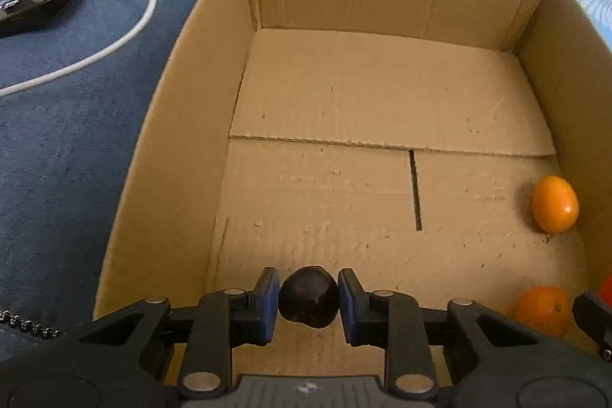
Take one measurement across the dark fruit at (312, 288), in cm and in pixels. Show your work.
Physical span ≈ 2.4 cm
Endpoints: (302, 324), (319, 266)
Span in pixels = √((319 − 302)² + (324 − 266)²) = 60 px
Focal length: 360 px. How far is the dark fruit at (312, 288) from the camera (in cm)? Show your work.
Distance from the camera = focal length × physical span ÷ span in pixels = 360 × 2.4 ÷ 60 = 14.4 cm
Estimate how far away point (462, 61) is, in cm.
30.5
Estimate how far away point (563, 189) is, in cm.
20.7
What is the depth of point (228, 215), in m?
0.235
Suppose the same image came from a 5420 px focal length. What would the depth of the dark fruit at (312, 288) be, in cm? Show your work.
Distance from the camera = focal length × physical span ÷ span in pixels = 5420 × 2.4 ÷ 60 = 216.8 cm
